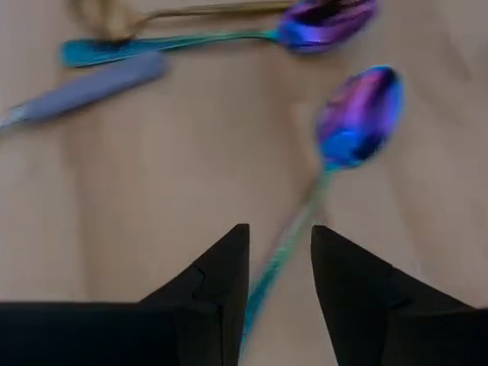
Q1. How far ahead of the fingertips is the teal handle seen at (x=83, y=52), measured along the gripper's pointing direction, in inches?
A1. 5.0 inches in the pointing direction.

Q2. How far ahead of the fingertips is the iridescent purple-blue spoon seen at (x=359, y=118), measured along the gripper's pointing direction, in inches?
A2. 3.8 inches in the pointing direction.

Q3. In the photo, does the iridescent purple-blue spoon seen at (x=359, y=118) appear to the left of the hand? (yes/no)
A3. No

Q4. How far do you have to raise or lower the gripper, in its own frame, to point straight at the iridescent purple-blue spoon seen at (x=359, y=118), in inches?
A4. Move 1.1 inches up.

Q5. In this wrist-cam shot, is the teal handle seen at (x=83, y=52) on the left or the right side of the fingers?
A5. Confirmed: left.

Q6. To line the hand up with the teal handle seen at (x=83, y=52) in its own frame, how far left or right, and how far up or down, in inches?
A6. Move 4.7 inches left and 2.5 inches up.

